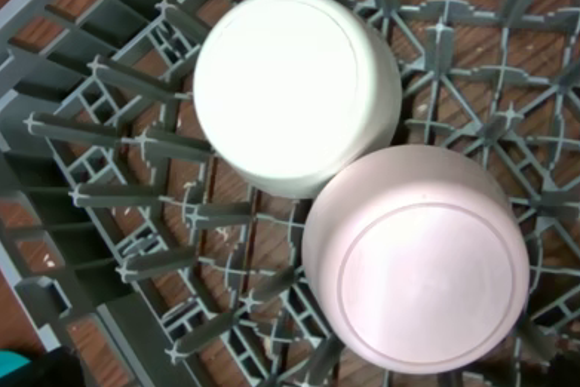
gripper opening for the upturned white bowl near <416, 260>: 99 mm.
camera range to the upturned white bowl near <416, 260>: 218 mm.
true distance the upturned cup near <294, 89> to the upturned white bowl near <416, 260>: 102 mm.
